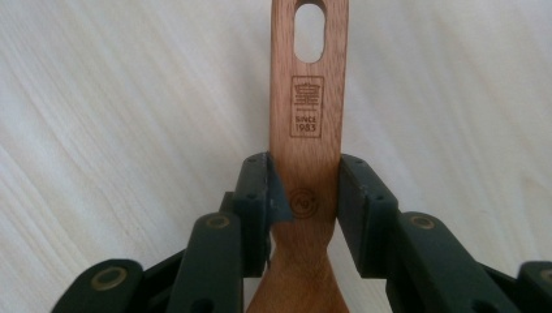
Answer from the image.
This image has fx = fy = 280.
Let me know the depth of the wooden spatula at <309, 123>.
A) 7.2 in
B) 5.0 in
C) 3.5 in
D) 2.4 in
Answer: C
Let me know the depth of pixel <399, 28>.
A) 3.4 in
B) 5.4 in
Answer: B
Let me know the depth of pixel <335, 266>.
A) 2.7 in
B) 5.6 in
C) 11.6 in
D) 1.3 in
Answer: B
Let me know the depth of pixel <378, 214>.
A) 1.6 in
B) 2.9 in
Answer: B
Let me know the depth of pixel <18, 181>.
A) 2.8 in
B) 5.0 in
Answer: B
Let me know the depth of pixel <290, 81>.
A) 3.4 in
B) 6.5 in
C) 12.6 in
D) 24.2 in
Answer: A
